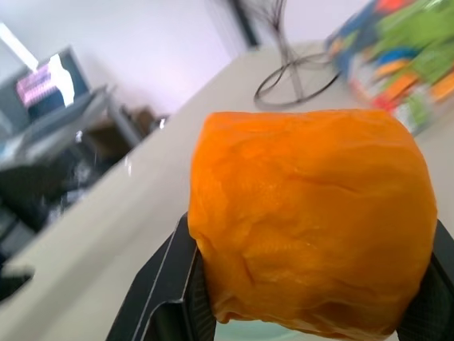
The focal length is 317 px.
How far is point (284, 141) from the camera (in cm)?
6.3
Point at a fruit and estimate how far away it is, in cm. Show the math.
Position in the image: (313, 240)
Edges: (187, 217), (434, 229)
Apparent span = √((434 − 187)² + (229 − 217)²) = 247 px
Actual span ≈ 4.8 cm
Depth = focal length × actual span ÷ apparent span = 317 × 4.8 ÷ 247 = 6.2 cm
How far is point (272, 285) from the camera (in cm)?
6.3
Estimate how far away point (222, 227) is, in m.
0.061
